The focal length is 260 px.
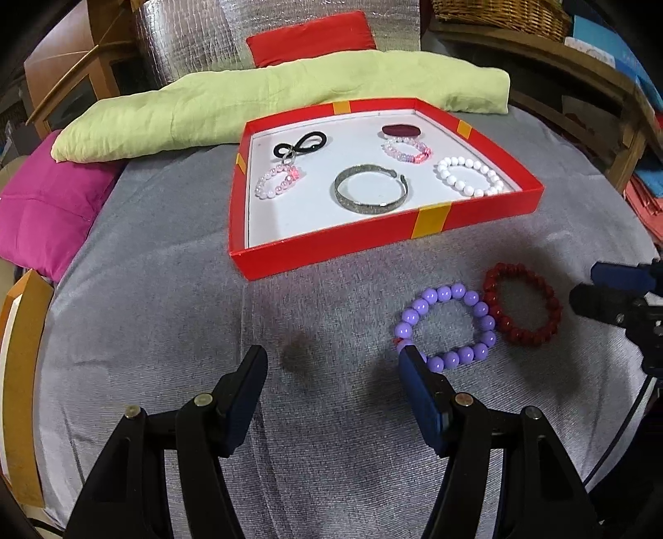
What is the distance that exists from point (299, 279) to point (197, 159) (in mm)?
295

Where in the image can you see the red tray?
[331,249]

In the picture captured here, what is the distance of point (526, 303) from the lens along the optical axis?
0.132 m

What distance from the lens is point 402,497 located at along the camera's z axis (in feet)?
0.296

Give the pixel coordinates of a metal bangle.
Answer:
(370, 194)

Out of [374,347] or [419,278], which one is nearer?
[374,347]

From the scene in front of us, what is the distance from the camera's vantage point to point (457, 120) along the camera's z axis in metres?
0.241

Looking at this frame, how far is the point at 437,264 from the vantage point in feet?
0.520

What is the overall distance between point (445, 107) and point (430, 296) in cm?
39.7

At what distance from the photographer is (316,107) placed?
300 millimetres

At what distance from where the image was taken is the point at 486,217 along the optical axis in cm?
16.9

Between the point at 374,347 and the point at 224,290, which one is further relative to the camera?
the point at 224,290

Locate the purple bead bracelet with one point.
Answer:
[447, 321]

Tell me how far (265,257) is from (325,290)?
0.144 feet

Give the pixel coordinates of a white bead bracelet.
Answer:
(468, 176)

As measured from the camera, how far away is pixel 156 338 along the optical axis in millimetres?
152

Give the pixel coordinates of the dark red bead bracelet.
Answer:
(523,304)

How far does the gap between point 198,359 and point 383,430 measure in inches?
4.61

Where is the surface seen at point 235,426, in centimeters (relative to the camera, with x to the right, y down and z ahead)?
(-3.2, 4.7, 7.1)

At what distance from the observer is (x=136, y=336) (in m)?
0.154

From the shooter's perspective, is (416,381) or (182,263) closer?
(416,381)

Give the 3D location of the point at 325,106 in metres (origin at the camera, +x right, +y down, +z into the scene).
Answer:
(-0.009, -0.255, 0.301)
